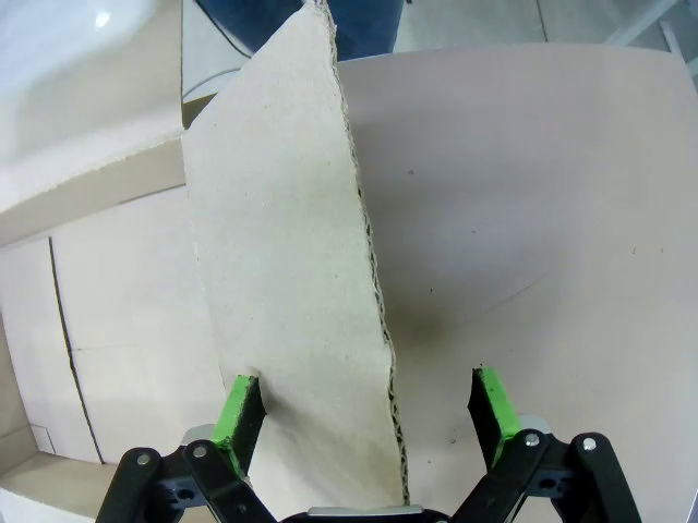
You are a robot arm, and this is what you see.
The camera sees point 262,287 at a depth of 136 millimetres.
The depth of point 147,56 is 192 millimetres.
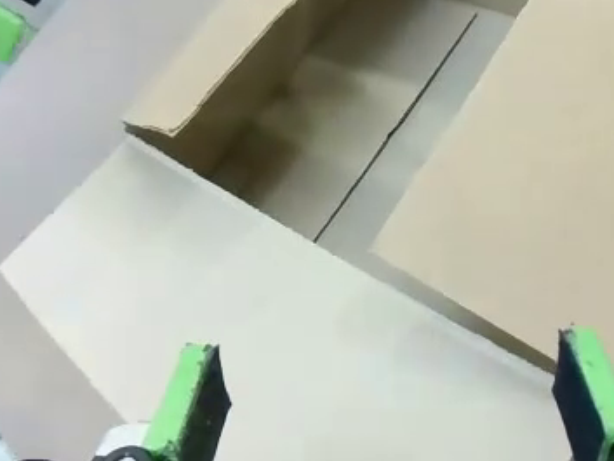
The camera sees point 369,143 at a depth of 454 millimetres.
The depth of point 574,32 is 277 millimetres.
